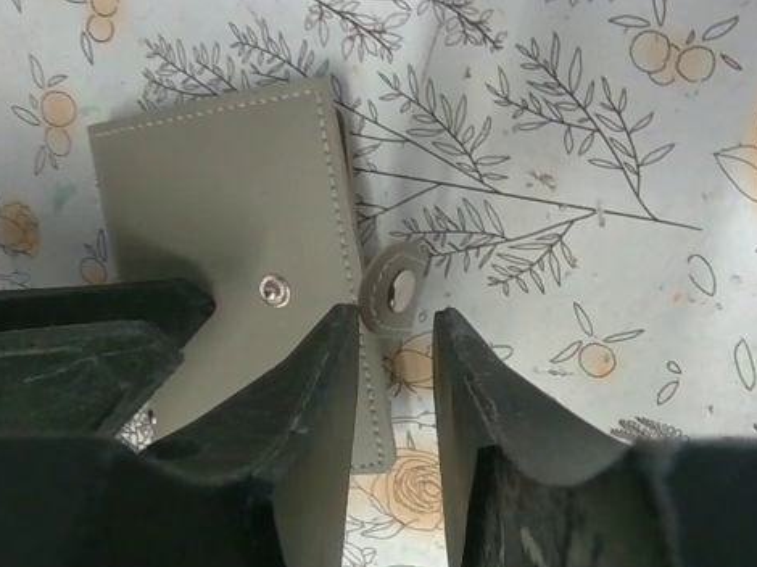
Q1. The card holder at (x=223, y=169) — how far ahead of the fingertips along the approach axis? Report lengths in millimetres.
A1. 51 mm in the pointing direction.

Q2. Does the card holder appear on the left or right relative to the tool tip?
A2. Hmm, left.

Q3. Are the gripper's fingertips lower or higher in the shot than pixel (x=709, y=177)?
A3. The gripper's fingertips are lower in the shot.

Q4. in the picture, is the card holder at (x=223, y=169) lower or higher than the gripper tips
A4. In the picture, the card holder at (x=223, y=169) appears higher than the gripper tips.

